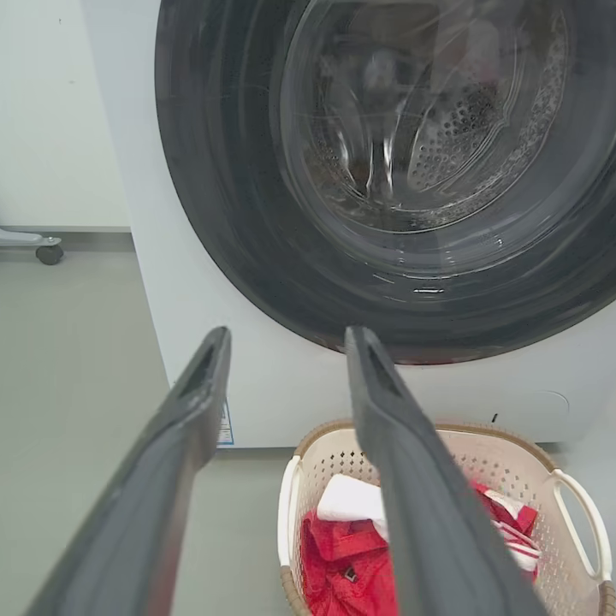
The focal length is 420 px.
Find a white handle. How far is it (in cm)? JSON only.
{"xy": [564, 480], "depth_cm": 43.4}
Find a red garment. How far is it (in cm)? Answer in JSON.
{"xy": [343, 546], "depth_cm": 46.8}
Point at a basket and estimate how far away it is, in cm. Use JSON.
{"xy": [495, 456], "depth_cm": 48.9}
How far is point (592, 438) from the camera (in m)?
0.696
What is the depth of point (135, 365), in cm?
81.7
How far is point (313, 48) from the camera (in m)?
0.334
